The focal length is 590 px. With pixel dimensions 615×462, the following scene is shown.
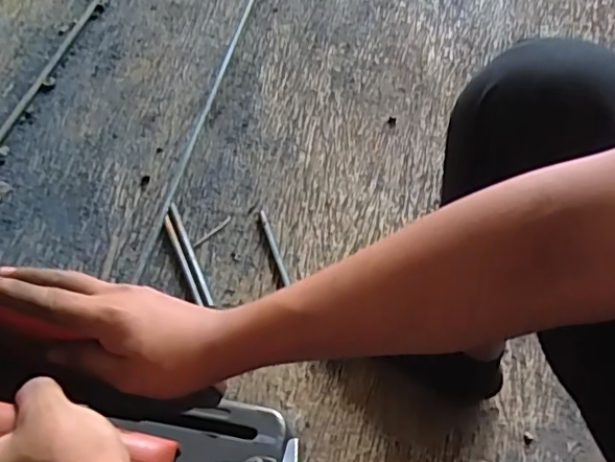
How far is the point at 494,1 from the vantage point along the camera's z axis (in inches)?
42.93

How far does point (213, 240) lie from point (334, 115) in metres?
0.297

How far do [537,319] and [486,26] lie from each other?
34.73 inches

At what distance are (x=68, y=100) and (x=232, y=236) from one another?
417 mm

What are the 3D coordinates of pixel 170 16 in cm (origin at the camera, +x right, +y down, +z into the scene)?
(-26.0, -41.0, 113.7)

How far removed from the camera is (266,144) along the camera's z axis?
3.141ft

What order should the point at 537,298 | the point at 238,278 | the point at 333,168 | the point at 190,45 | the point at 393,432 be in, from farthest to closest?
1. the point at 190,45
2. the point at 333,168
3. the point at 238,278
4. the point at 393,432
5. the point at 537,298

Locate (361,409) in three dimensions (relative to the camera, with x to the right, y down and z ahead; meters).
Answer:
(0.069, 0.224, 0.735)

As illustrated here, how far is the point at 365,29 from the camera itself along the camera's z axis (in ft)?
3.518

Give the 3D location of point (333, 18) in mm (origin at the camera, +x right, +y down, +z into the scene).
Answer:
(49, -395, 1092)

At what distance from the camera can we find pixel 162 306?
1.329 ft

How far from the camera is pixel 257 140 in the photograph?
962 millimetres

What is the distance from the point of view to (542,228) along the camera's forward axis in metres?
0.280

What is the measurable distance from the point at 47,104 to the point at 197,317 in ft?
2.598

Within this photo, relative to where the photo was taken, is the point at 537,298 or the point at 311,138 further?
the point at 311,138

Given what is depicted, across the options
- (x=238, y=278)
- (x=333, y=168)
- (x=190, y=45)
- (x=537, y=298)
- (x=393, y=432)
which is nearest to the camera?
(x=537, y=298)

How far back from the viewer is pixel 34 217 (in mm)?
919

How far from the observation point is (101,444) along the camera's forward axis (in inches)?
11.82

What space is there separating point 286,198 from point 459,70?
0.386 meters

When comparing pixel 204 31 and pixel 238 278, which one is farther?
pixel 204 31

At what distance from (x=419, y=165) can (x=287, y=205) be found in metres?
0.217

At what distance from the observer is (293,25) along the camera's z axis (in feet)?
3.573
